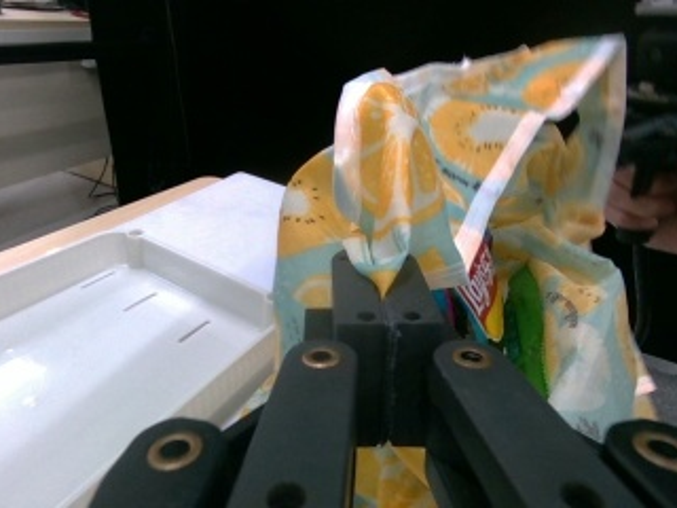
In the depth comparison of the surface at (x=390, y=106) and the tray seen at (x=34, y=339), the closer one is the surface at (x=390, y=106).
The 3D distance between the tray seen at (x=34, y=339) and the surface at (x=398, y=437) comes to 36 cm.
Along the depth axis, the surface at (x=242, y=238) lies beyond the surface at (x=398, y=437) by 44 cm.
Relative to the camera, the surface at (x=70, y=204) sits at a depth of 190 cm.
